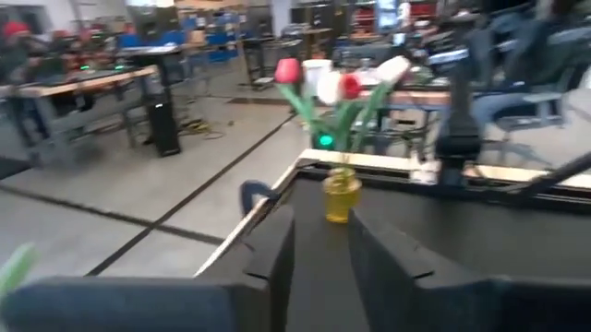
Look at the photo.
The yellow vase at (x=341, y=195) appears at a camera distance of 1.9ft.
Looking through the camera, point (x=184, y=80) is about 14.8ft away.
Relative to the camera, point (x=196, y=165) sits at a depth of 9.8ft.
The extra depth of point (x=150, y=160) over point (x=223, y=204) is 2.8ft.
